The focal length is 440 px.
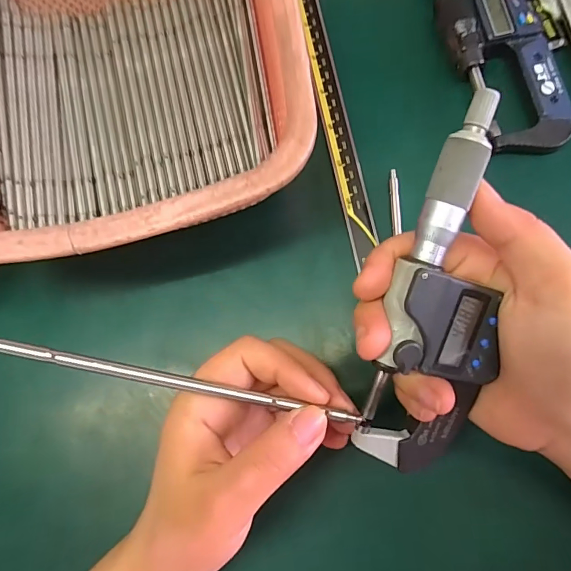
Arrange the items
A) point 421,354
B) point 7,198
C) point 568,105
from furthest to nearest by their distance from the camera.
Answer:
point 7,198 > point 568,105 > point 421,354

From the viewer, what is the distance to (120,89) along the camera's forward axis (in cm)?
29.1

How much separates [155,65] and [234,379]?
0.701ft

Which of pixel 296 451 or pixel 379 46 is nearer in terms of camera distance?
pixel 296 451

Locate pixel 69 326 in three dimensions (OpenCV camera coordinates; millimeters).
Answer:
(-133, 26, 285)

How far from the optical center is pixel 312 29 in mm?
291

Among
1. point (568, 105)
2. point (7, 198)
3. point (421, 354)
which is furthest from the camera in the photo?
point (7, 198)

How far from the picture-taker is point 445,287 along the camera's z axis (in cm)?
16.3

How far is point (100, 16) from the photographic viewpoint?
306 mm

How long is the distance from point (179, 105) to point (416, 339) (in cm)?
20.7

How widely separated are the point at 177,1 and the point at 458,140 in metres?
0.23

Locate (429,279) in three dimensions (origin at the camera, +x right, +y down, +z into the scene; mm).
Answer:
(55, -2, 162)

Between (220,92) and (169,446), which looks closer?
(169,446)

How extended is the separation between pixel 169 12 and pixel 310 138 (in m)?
0.16

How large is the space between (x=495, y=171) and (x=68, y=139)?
0.27 meters

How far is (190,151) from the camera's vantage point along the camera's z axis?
27.0 cm

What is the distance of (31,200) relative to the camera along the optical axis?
278 millimetres

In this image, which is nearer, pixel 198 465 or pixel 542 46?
pixel 198 465

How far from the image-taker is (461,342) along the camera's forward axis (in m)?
0.17

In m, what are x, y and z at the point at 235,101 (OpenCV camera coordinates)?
(-0.029, -0.111, 0.272)

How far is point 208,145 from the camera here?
0.882ft

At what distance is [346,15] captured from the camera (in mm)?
295

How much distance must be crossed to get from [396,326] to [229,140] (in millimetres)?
160
